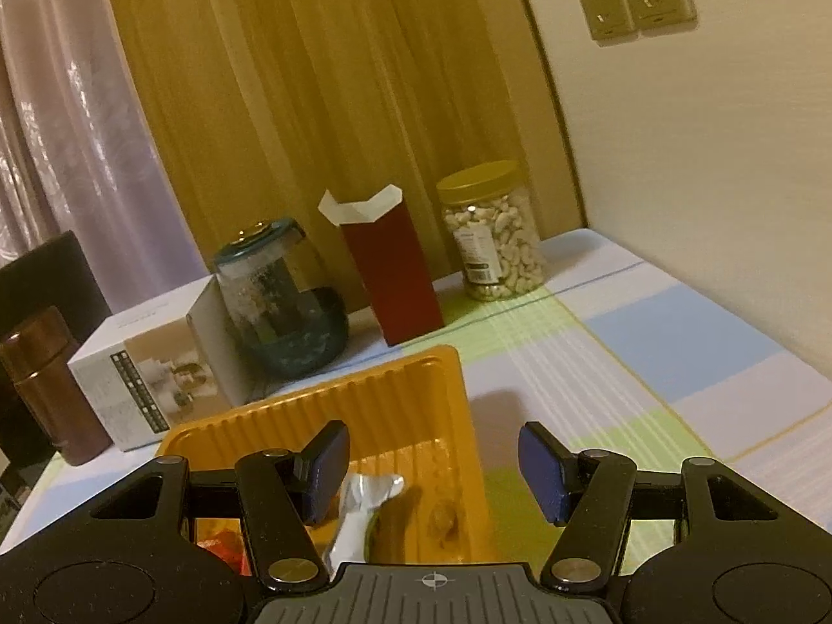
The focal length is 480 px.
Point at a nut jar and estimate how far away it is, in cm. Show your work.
Pixel: (486, 208)
Endpoints: (455, 240), (534, 221)
Size in pixels = sqrt((534 - 455)**2 + (240 - 221)**2) = 81 px
True size ~ 8.9 cm
Distance from the camera = focal length * true size / size in pixels = 480 * 8.9 / 81 = 52.7 cm
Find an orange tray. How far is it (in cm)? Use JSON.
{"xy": [404, 412], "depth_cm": 36.2}
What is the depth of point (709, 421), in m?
0.28
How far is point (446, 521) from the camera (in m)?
0.28
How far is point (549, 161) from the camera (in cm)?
60.4
